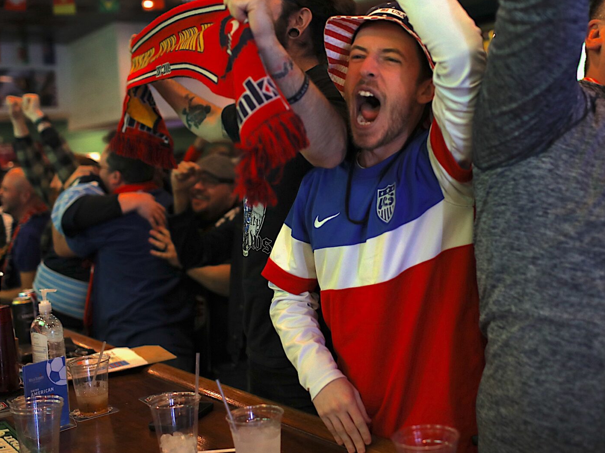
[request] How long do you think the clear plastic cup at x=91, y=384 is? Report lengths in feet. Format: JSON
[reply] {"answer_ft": 0.4}
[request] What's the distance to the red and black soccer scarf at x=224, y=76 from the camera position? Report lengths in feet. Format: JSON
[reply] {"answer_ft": 6.9}
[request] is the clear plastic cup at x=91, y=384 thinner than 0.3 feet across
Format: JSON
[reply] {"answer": true}
